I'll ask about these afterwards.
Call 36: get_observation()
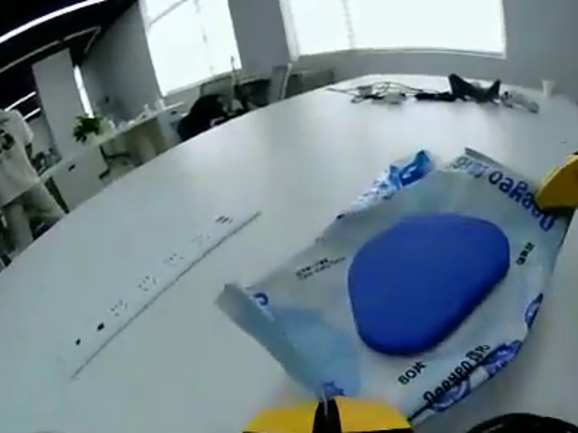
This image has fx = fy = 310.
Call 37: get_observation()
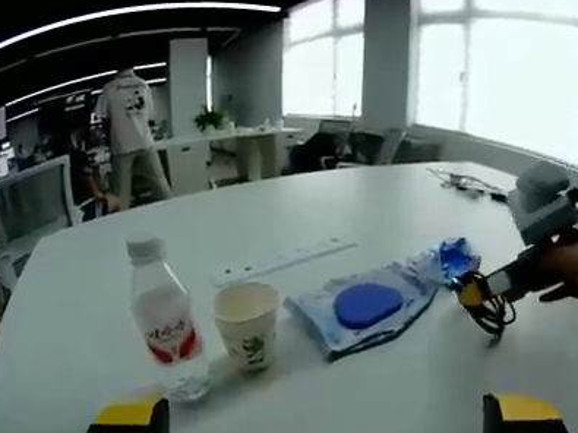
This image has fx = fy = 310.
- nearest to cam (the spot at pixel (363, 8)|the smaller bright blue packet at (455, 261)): The smaller bright blue packet at (455, 261).
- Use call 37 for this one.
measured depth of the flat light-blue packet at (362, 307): 15.5 inches.
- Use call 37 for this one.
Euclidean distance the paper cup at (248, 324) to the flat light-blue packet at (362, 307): 7.1 inches.
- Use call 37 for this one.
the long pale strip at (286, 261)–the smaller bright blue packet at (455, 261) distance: 12.3 inches.
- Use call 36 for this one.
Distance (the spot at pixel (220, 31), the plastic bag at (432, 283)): 137.6 inches.
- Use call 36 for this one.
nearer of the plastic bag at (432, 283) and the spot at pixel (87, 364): The plastic bag at (432, 283).
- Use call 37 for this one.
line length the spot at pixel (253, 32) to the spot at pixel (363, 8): 100.6 inches.
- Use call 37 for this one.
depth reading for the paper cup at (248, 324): 11.0 inches.
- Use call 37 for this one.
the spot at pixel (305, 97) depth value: 160.5 inches.
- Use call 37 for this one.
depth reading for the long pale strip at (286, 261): 21.7 inches.
